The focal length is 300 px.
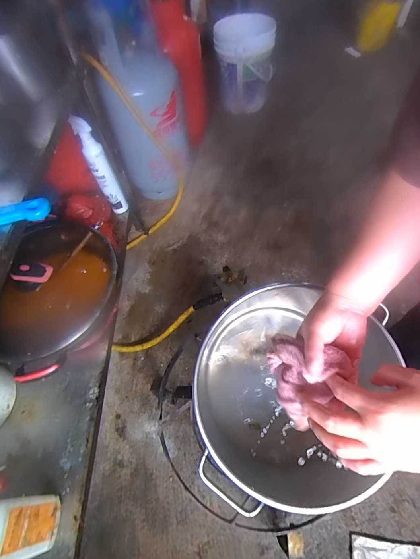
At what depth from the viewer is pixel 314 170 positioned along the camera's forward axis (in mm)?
1419

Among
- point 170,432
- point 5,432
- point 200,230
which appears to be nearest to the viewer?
point 5,432

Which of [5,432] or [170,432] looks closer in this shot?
[5,432]

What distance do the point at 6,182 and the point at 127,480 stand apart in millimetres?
768

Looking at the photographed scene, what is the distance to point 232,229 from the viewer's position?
123.6cm

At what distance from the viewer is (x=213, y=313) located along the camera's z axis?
1034mm

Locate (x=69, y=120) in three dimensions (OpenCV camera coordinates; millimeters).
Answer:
(-359, -405, 751)

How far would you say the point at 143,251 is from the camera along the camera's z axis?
1.20 m

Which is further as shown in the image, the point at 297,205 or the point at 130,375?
the point at 297,205

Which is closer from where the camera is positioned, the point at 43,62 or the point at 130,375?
the point at 43,62

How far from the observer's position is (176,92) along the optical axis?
3.432ft

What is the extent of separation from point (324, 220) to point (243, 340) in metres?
0.76

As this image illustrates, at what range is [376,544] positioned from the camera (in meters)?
0.68

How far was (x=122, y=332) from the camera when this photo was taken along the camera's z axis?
39.93 inches

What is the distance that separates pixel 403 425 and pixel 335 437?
6.4cm

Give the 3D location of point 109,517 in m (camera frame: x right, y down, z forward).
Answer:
(-0.255, 0.606, 0.748)

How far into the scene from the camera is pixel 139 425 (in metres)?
0.85

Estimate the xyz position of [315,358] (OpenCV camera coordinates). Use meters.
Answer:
(0.118, 0.089, 0.331)

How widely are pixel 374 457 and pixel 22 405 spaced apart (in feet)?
2.60

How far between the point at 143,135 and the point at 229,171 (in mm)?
485

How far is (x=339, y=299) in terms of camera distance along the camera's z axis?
37.2 cm

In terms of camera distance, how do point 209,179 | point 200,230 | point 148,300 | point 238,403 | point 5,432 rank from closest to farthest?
point 238,403 < point 5,432 < point 148,300 < point 200,230 < point 209,179

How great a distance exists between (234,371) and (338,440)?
1.081 feet
